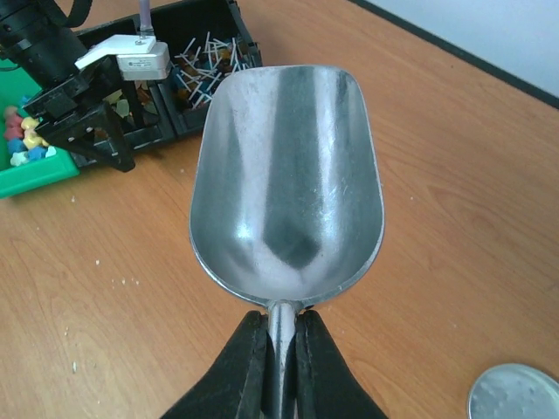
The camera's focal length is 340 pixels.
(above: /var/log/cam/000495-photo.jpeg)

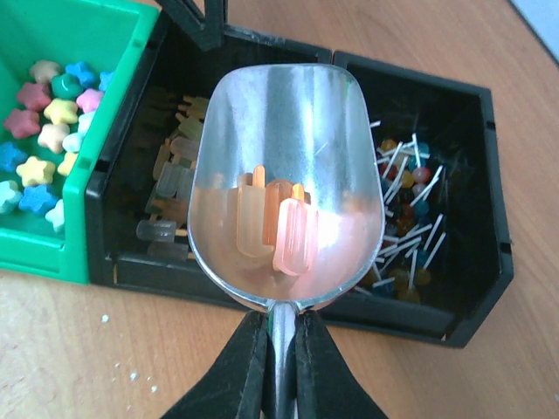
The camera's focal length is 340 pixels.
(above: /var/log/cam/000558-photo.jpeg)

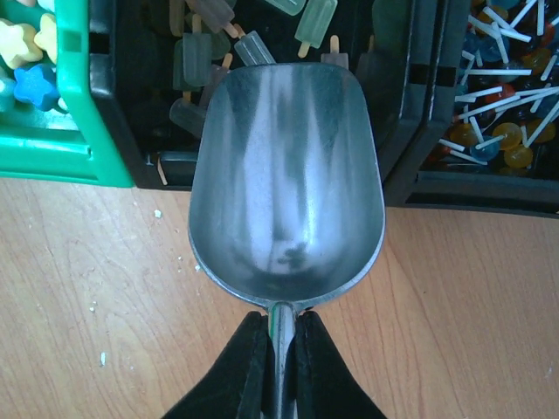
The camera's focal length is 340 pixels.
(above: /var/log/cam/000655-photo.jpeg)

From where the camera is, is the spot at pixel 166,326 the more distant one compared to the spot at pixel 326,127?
yes

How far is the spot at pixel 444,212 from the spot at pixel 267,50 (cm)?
14.4

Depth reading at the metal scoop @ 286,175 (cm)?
11.2

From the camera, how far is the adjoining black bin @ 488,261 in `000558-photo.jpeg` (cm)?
21.3

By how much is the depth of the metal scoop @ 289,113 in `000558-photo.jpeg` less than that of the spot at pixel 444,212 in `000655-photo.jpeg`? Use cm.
8.3

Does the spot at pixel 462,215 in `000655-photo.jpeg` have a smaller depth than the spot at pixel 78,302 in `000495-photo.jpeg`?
yes

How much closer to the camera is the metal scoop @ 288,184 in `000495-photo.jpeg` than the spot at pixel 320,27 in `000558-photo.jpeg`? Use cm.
23.9

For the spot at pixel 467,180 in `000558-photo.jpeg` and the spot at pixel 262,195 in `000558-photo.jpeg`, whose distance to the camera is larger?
spot at pixel 467,180 in `000558-photo.jpeg`

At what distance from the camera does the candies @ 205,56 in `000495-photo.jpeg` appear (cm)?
45.9

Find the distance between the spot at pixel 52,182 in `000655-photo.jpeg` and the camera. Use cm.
19.9

